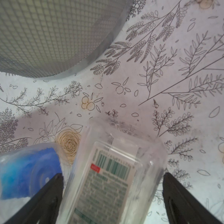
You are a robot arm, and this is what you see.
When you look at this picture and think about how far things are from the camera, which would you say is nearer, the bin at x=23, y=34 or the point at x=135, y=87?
the bin at x=23, y=34

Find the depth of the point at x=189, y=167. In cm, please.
12 cm

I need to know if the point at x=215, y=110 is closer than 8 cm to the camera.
no

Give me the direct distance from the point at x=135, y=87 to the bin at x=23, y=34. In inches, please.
4 in

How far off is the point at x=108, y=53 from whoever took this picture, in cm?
14 cm

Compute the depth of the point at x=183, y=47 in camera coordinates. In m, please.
0.12 m

